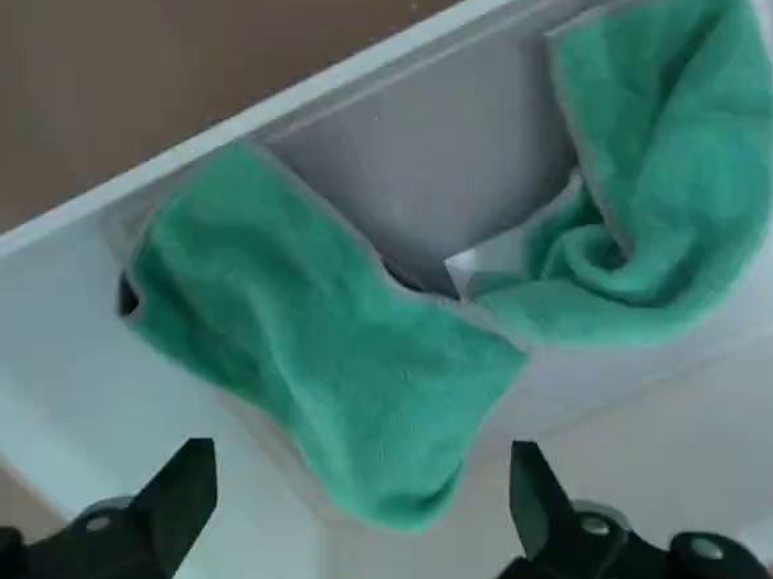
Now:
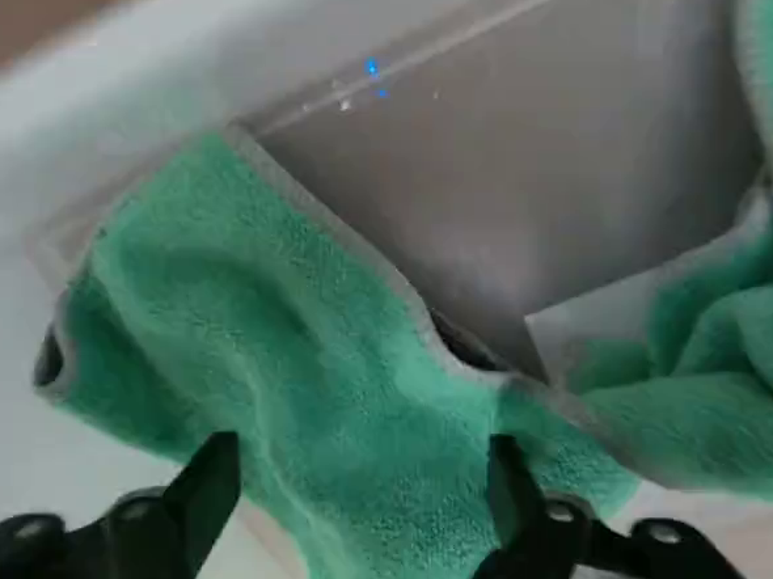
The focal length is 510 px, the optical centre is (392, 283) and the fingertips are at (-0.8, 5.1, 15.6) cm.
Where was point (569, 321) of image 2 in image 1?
[472, 262]
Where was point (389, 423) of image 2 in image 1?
[358, 334]
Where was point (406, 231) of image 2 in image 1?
[368, 207]
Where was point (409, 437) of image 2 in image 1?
[371, 340]
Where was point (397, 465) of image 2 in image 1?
[364, 361]
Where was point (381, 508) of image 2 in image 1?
[354, 391]
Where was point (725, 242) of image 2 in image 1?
[558, 202]
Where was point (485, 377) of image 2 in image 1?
[418, 297]
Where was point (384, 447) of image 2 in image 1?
[355, 350]
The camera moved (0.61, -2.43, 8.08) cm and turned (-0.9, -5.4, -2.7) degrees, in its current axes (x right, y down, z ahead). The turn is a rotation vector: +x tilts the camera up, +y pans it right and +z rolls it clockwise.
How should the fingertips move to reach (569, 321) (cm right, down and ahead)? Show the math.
In image 1: (472, 262)
Lens distortion: small
With the camera's turn undone = (472, 262) rotated by (0.9, 5.4, 2.7) degrees = (523, 258)
Parallax in y = 258 - 321 = -63 px
Pixels from centre = 258 - 283 = -25 px
Depth = (focal length · move down - pixels from centre · move ahead) / parallax = (510 · (-2.43) - (-25) · 8.08) / (-63) = (-1239.3 - (-202)) / (-63) = -1037.3 / (-63) = 16.5 cm
Right of the camera = (x - centre x) · depth / focal length = (569 - 392) · 16.5 / 510 = 5.7 cm
Down from the camera = (y - centre y) · depth / focal length = (321 - 283) · 16.5 / 510 = 1.2 cm
Offset = (right, down, depth) - fingertips = (5.7, 1.2, 16.5) - (-0.8, 5.1, 15.6) = (6.5, -3.9, 0.9) cm
Would closing now pinch that exact spot? no
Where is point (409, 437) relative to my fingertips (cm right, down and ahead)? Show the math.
In image 1: (371, 340)
Lens distortion: small
With the camera's turn undone = (371, 340) rotated by (0.9, 5.4, 2.7) degrees = (417, 332)
Parallax in y = 332 - 437 = -105 px
Pixels from centre = 332 - 283 = 49 px
Depth = (focal length · move down - pixels from centre · move ahead) / parallax = (510 · (-2.43) - 49 · 8.08) / (-105) = (-1239.3 - 395.92) / (-105) = -1635.22 / (-105) = 15.6 cm
Right of the camera = (x - centre x) · depth / focal length = (409 - 392) · 15.6 / 510 = 0.5 cm
Down from the camera = (y - centre y) · depth / focal length = (437 - 283) · 15.6 / 510 = 4.7 cm
Offset = (right, down, depth) - fingertips = (0.5, 4.7, 15.6) - (-0.8, 5.1, 15.6) = (1.3, -0.4, 0.0) cm
Would closing now pinch that exact spot? yes
